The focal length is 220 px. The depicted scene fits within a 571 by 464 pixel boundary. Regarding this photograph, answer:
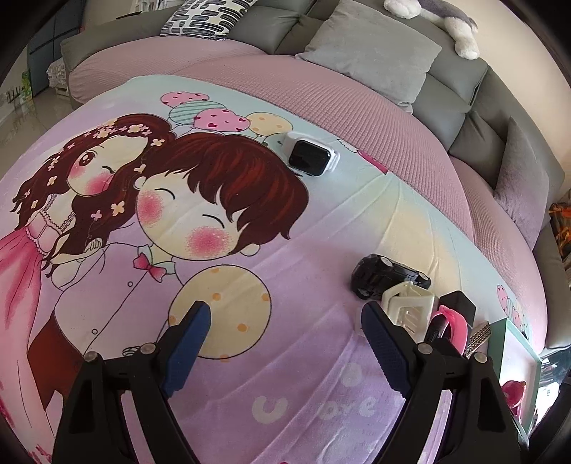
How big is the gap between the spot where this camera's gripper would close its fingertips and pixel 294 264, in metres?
0.034

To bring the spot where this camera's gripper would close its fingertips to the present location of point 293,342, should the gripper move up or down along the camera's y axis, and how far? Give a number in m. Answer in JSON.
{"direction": "down", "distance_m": 0.027}

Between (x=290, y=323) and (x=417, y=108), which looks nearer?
(x=290, y=323)

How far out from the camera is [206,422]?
0.091 m

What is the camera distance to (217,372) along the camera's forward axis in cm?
11.0

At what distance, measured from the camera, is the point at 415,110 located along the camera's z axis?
0.562 metres

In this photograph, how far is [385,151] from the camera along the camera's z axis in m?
0.316

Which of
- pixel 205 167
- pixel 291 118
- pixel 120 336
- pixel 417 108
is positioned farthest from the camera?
pixel 417 108

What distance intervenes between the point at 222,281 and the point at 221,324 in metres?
0.028

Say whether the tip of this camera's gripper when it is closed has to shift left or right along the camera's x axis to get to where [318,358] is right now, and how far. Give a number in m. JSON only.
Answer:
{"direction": "right", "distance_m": 0.022}

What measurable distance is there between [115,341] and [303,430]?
0.131 metres

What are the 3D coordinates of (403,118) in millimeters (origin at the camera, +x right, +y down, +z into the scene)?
(318, -340, 449)

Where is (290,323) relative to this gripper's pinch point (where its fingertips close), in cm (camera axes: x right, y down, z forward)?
(0.4, 1.6, 0.6)

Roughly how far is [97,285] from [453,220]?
0.492 metres

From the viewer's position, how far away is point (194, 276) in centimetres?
13.4

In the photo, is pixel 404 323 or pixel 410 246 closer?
pixel 404 323

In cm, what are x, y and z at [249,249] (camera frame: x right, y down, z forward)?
(-2.5, 0.2, 15.1)

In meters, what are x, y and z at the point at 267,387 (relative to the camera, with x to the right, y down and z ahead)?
(-0.010, 0.086, 0.113)

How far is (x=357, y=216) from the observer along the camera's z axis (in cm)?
19.8

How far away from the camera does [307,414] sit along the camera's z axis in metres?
0.109

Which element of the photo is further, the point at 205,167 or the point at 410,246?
the point at 410,246

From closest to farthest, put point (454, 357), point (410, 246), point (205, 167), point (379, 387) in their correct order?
point (454, 357) → point (379, 387) → point (205, 167) → point (410, 246)

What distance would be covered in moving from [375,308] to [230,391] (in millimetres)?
95

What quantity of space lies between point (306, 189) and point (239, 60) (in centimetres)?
46.1

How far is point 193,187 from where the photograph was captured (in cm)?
16.0

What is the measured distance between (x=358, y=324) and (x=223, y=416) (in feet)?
0.370

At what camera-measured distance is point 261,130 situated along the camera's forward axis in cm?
22.3
